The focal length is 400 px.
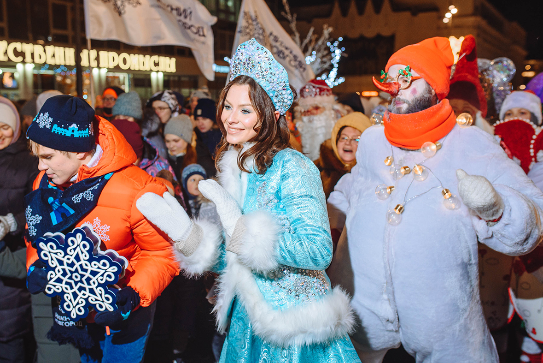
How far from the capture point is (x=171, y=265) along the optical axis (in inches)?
88.8

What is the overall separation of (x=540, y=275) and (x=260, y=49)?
2536 mm

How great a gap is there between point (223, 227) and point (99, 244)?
0.70 metres

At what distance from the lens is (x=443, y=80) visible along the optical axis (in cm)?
221

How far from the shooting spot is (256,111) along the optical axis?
1.78m

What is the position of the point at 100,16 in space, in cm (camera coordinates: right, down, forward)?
(-209, -201, 487)

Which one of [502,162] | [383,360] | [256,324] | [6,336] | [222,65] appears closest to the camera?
[256,324]

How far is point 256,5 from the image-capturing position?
22.4 feet

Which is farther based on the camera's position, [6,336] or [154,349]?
[154,349]

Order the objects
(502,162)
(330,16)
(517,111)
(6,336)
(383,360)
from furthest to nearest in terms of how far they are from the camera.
(330,16)
(517,111)
(383,360)
(6,336)
(502,162)

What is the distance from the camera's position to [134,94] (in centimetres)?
515

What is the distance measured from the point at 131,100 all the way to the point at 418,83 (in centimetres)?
387

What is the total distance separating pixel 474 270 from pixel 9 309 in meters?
3.19

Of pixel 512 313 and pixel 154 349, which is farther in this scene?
pixel 154 349

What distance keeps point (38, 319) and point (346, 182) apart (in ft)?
7.64

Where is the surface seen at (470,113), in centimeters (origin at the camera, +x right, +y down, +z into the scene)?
(154, -53, 309)

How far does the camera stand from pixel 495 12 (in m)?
41.5

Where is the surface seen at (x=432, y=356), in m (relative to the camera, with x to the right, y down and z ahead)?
(0.85, 0.92, 2.10)

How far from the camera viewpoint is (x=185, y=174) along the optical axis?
4006 millimetres

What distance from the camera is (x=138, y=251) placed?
7.62 ft

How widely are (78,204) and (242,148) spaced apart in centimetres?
90

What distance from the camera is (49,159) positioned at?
207cm

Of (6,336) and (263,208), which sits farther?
(6,336)
